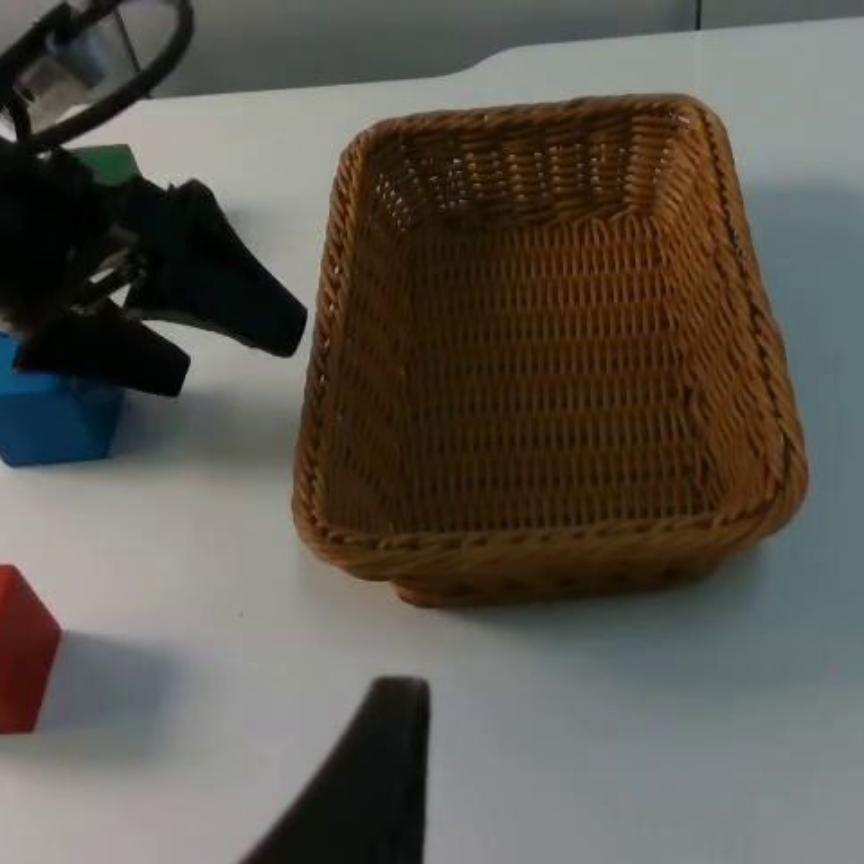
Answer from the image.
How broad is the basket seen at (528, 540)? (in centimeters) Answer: 19.7 centimeters
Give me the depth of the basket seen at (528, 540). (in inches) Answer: 15.7 inches
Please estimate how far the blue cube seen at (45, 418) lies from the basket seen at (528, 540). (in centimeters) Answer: 25.3 centimeters
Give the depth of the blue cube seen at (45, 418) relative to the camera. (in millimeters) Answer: 516 millimeters
